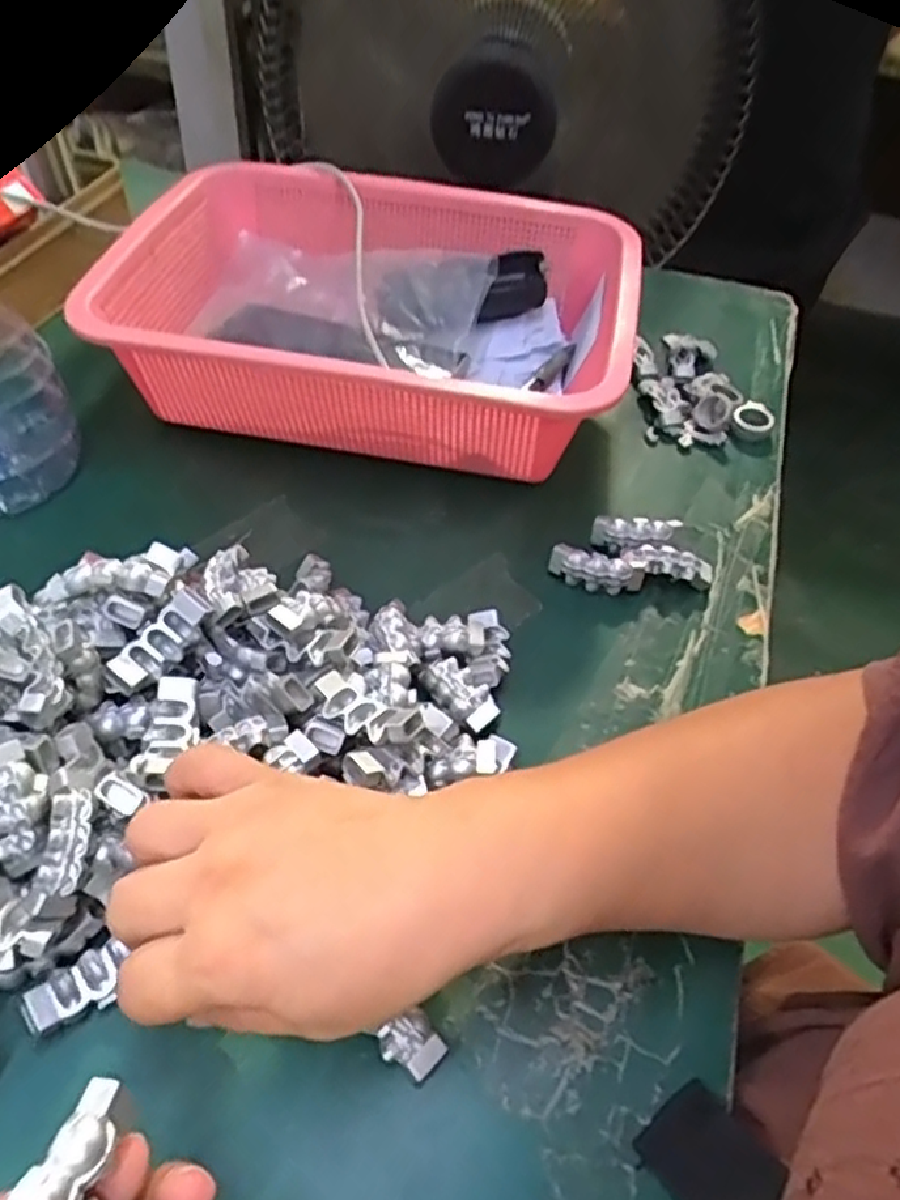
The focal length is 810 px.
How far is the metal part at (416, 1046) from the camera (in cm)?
27.8
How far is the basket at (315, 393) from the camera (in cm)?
50.8
